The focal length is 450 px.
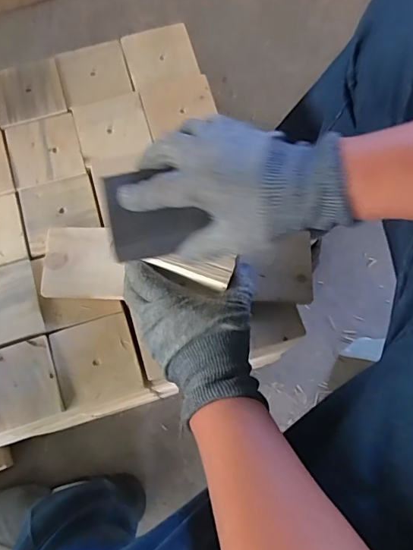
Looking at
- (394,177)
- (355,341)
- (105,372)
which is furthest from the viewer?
(355,341)

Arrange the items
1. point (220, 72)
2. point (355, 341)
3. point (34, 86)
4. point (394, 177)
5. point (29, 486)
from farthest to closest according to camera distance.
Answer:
point (220, 72) > point (355, 341) > point (29, 486) > point (34, 86) > point (394, 177)

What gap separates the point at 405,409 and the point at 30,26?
1.12 m

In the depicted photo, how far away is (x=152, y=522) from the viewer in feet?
2.34

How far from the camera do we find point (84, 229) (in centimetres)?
52.3

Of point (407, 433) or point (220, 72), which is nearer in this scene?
point (407, 433)

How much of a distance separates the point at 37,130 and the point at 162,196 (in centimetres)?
30.8

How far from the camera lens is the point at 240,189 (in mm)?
337

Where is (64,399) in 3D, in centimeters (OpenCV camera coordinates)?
(-15.8, 13.9, 48.4)

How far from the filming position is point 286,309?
0.52 m

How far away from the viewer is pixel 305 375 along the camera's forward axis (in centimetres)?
80.3

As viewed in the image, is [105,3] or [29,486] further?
[105,3]

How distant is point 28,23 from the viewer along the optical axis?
1025 mm

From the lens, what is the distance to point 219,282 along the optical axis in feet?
1.37

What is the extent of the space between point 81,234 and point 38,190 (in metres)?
0.09

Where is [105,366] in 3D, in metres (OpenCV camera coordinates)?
(-0.116, 0.103, 0.497)

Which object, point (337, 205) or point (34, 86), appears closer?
point (337, 205)

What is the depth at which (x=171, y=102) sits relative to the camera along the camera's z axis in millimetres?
594

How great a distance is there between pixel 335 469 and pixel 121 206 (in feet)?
0.91

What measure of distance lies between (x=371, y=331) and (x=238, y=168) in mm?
592

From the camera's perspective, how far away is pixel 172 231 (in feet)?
1.27

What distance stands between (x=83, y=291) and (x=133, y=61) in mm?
328

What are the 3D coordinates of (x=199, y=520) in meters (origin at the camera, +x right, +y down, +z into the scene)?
(-0.006, 0.193, 0.348)
